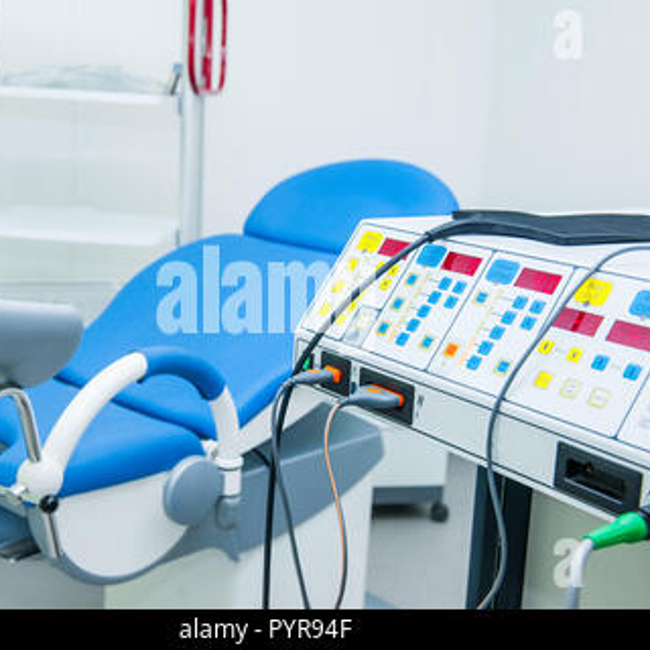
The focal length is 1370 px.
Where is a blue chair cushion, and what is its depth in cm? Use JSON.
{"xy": [90, 458], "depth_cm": 200.6}
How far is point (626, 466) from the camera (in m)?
1.45
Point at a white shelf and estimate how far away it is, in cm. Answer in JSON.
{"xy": [55, 94], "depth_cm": 277.1}
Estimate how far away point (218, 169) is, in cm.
337.0
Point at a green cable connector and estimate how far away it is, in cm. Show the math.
Position in the image: (620, 531)
Opposite edges: (586, 539), (648, 525)
Size in pixels = sqrt((648 - 586)^2 + (539 - 525)^2) = 64 px
Physical size: about 6.6 cm
Distance from the camera = focal length * physical size / size in pixels = 1370 * 6.6 / 64 = 141.3 cm
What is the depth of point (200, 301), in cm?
254.0
